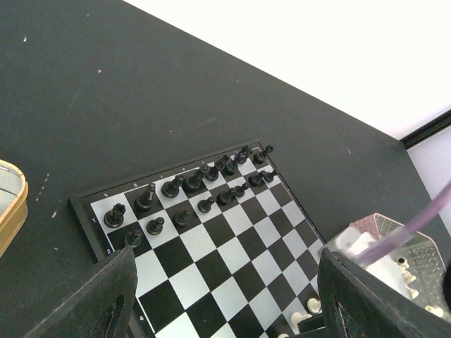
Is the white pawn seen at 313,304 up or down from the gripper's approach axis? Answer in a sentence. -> It's down.
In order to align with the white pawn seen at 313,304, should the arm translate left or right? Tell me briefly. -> Right, I think.
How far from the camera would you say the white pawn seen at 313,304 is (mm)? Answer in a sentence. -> I'd estimate 320 mm.
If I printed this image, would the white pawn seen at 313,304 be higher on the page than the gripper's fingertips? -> No.
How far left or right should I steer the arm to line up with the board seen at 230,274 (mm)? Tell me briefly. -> 2 mm right, approximately.
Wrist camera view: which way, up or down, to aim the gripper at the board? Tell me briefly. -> Down, in the image.
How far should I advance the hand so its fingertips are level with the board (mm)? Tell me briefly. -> 144 mm ahead.
